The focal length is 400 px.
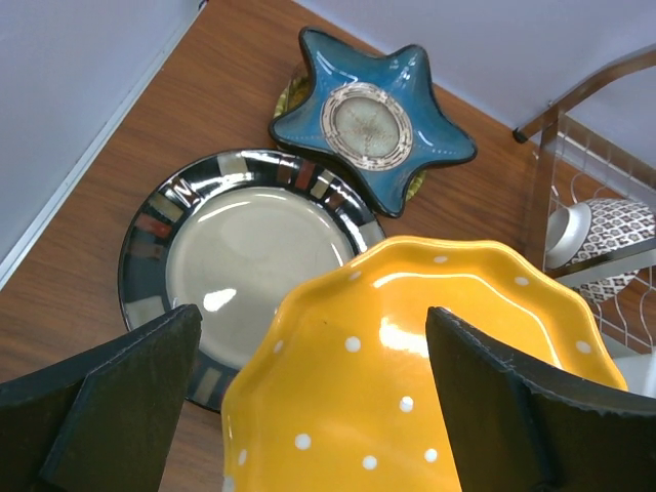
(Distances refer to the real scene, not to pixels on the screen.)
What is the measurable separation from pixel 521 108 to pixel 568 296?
0.422 meters

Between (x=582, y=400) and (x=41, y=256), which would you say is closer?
(x=582, y=400)

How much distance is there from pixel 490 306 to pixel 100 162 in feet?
1.128

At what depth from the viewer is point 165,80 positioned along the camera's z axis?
400 millimetres

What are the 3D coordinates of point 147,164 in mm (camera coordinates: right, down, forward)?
(-174, -79, 368)

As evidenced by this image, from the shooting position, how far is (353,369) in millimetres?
184

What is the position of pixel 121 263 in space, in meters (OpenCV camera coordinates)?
(-0.156, 0.011, 0.290)

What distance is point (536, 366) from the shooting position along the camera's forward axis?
0.297 feet

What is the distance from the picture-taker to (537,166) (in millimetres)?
499

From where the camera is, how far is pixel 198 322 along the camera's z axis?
0.146 metres

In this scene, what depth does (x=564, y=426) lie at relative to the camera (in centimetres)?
6.2

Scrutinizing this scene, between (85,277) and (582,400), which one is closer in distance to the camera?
(582,400)

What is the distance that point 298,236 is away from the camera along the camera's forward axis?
35.8 centimetres

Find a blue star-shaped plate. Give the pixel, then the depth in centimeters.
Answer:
(369, 117), 42.8 centimeters

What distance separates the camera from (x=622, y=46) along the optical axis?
42.3 cm

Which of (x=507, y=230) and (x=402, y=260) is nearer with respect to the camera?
(x=402, y=260)

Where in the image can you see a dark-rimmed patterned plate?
(247, 267)

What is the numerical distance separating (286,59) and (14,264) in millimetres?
338

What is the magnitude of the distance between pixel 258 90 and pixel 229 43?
0.065m
